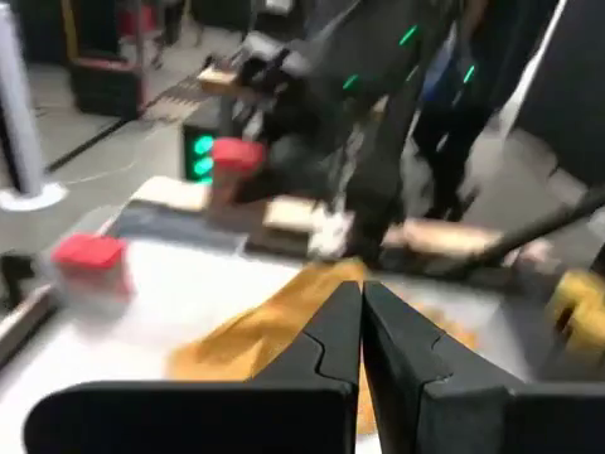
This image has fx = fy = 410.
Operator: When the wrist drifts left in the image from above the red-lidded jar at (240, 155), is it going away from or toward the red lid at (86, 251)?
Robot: toward
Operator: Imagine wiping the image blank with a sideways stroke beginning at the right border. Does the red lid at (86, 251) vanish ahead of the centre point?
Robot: no
